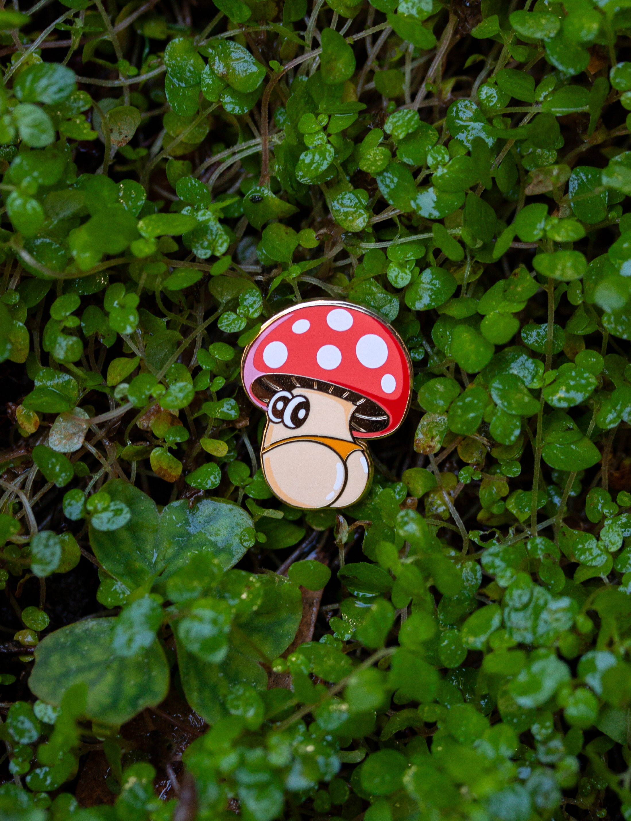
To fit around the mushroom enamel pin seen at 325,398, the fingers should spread 2.5 centimetres.
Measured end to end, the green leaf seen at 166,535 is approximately 2.4 centimetres.
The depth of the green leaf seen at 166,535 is 13.7 centimetres.
